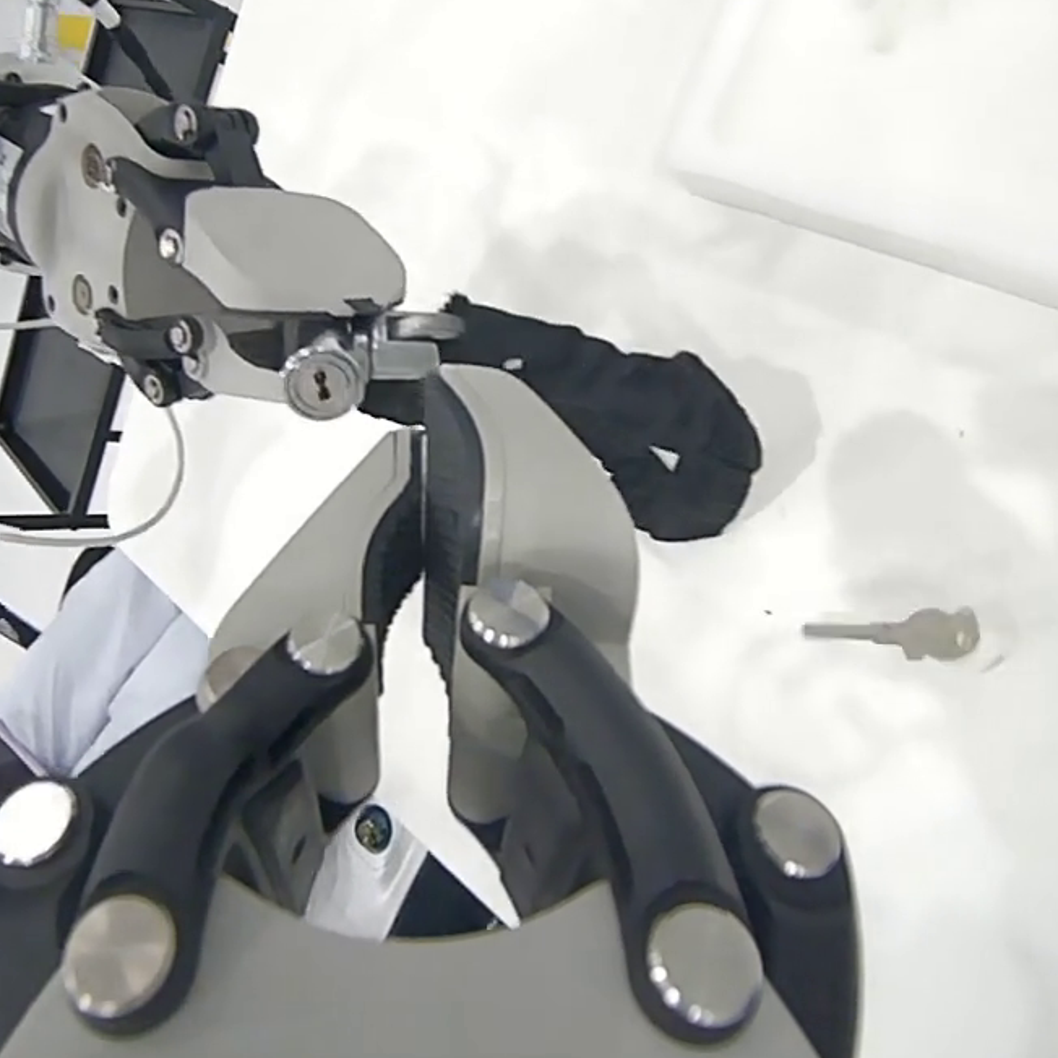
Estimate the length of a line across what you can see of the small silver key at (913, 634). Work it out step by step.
Actual span ≈ 7.0 cm
Edge pixels: (802, 634), (980, 634)
Span in pixels = 980 − 802 = 178 px
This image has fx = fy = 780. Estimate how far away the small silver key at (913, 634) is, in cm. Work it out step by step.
Distance = focal length × actual span / span in pixels = 780 × 7.0 / 178 = 30.7 cm
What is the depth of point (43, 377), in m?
1.301
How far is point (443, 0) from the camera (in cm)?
50.4
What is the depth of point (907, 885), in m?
0.312
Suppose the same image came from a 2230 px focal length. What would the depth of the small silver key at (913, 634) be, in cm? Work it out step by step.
Distance = focal length × actual span / span in pixels = 2230 × 7.0 / 178 = 87.7 cm
